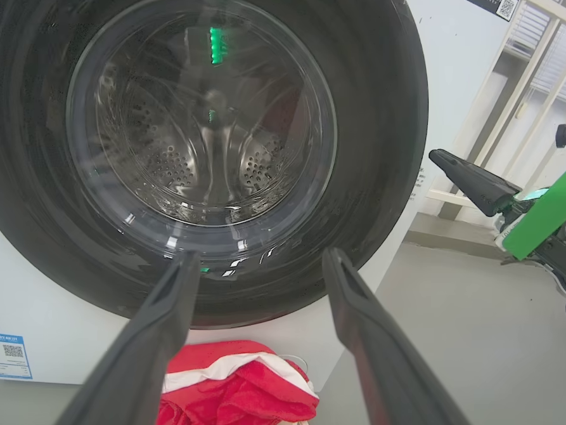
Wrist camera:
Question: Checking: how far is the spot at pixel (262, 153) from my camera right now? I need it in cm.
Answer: 40.9 cm

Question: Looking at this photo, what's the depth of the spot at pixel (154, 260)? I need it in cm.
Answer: 40.0 cm

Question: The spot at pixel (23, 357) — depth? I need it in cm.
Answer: 44.7 cm

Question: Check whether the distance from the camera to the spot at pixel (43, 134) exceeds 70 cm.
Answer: no

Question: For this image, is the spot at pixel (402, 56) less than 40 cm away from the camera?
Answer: yes

